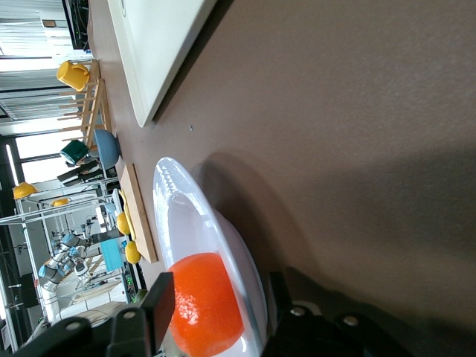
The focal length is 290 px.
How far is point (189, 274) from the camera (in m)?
0.191
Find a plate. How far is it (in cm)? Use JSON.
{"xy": [192, 228], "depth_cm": 28.1}
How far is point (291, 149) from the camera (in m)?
0.139
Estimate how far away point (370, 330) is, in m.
0.100
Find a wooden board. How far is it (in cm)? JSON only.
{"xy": [129, 185], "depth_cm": 71.4}
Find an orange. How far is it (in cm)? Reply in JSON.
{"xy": [207, 323], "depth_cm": 17.3}
